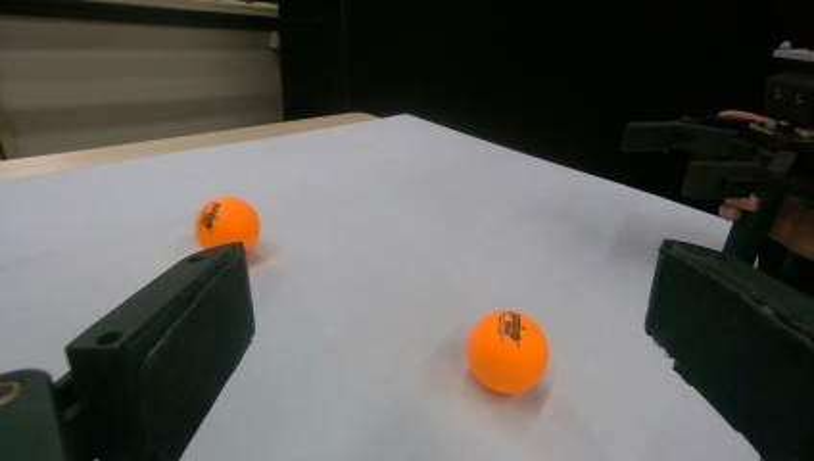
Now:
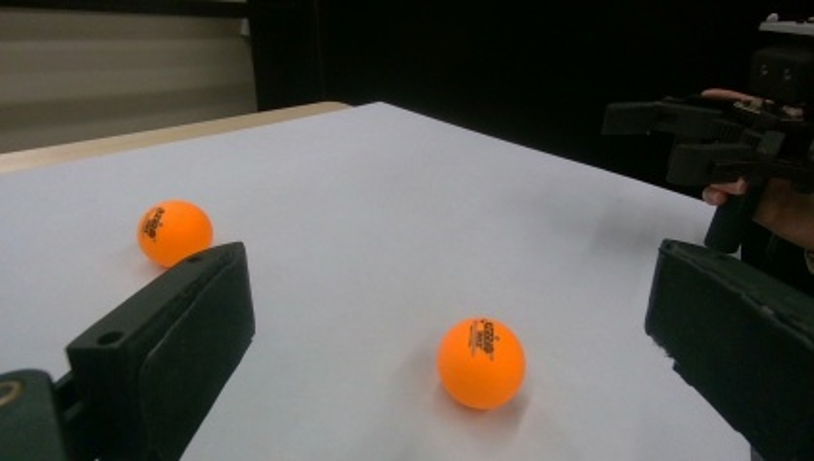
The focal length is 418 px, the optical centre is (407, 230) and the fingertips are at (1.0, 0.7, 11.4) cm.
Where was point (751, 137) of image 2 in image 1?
[764, 156]
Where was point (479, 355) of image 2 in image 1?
[507, 342]
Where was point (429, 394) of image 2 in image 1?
[458, 379]
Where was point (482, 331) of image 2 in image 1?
[510, 321]
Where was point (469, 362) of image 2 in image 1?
[497, 348]
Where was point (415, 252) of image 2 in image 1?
[443, 253]
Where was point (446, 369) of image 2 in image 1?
[475, 355]
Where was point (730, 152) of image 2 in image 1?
[742, 169]
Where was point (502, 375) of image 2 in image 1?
[527, 361]
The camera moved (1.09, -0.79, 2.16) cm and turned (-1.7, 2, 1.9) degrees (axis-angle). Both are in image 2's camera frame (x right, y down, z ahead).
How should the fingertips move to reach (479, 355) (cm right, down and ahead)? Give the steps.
Match in image 1: (507, 342)
Lens distortion: small
Corrected for the turn = (507, 342) rotated by (1.7, -2, -1.9) degrees = (494, 325)
Disparity in y = 325 - 355 = -30 px
Pixels from centre = 325 - 230 = 95 px
Depth = (focal length · move down - pixels from centre · move ahead) / disparity = (418 · (-0.79) - 95 · 2.16) / (-30) = (-330.22 - 205.2) / (-30) = -535.42 / (-30) = 17.8 cm
Right of the camera = (x - centre x) · depth / focal length = (479 - 407) · 17.8 / 418 = 3.1 cm
Down from the camera = (y - centre y) · depth / focal length = (355 - 230) · 17.8 / 418 = 5.3 cm
From the fingertips = (right, down, depth) - fingertips = (3.1, 5.3, 17.8) - (1.0, 0.7, 11.4) = (2.1, 4.6, 6.4) cm
Between the fingers? no
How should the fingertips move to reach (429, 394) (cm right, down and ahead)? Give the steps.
Match in image 1: (458, 379)
Lens distortion: small
Corrected for the turn = (458, 379) rotated by (1.7, -2, -1.9) degrees = (447, 363)
Disparity in y = 363 - 394 = -31 px
Pixels from centre = 363 - 230 = 133 px
Depth = (focal length · move down - pixels from centre · move ahead) / disparity = (418 · (-0.79) - 133 · 2.16) / (-31) = (-330.22 - 287.28) / (-31) = -617.5 / (-31) = 19.9 cm
Right of the camera = (x - centre x) · depth / focal length = (429 - 407) · 19.9 / 418 = 1.0 cm
Down from the camera = (y - centre y) · depth / focal length = (394 - 230) · 19.9 / 418 = 7.8 cm
From the fingertips = (right, down, depth) - fingertips = (1.0, 7.8, 19.9) - (1.0, 0.7, 11.4) = (0.0, 7.1, 8.5) cm
Between the fingers? no
